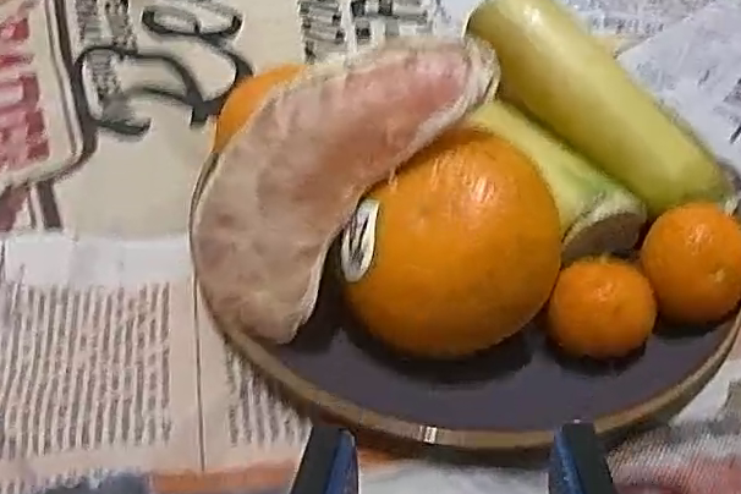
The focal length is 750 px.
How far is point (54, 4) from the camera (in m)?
0.333
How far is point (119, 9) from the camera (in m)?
0.359
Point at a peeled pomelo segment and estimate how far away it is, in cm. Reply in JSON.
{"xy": [323, 179], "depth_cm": 19.7}
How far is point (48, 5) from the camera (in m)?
0.331
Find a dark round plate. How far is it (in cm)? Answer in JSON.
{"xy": [457, 405], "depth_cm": 21.0}
